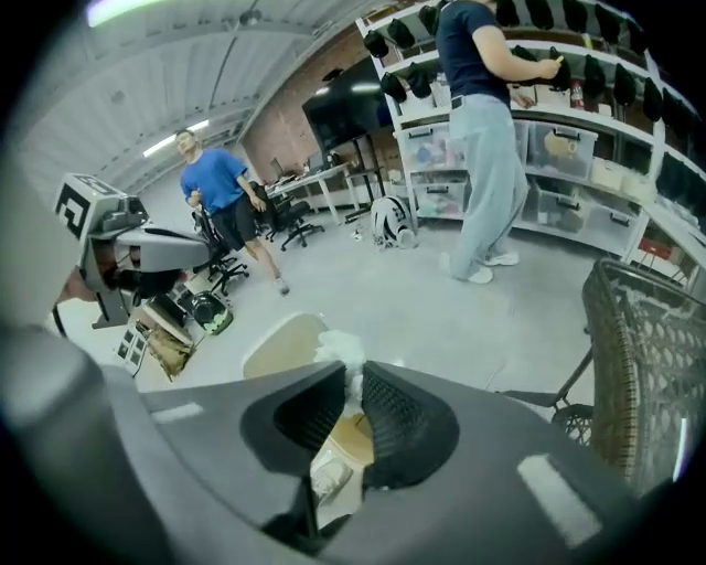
Camera distance of the spot at pixel (404, 227)? Give it in feet.
=> 4.3 feet.
how much behind the spot at pixel (397, 359) is the spot at pixel (509, 236)
Give it in feet.
=> 1.0 feet.
Which is closer: the spot at pixel (349, 205), the spot at pixel (372, 198)?
=> The spot at pixel (372, 198).
Say the depth of the spot at pixel (420, 138). Give it in feet.
=> 2.8 feet.
